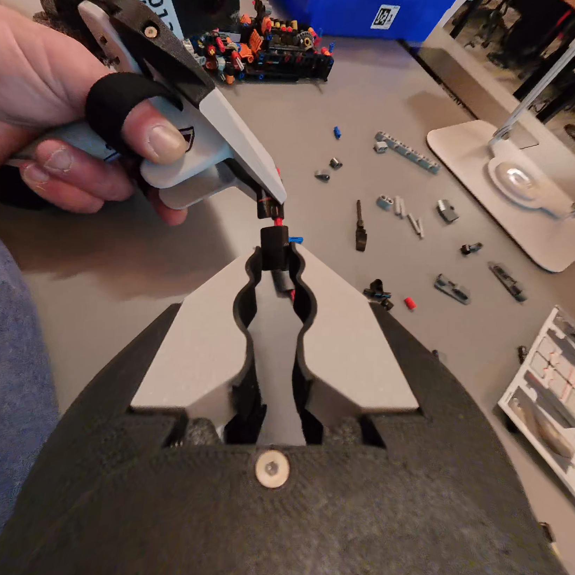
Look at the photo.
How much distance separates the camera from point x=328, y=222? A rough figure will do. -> The camera sees point x=328, y=222 at a depth of 26 cm.
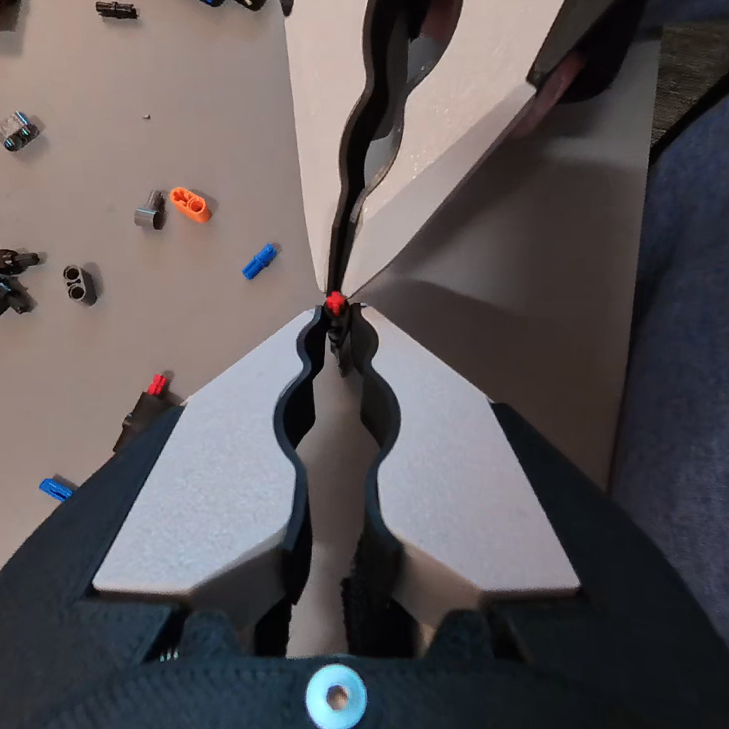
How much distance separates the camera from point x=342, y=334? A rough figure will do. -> The camera sees point x=342, y=334 at a depth of 15 cm.
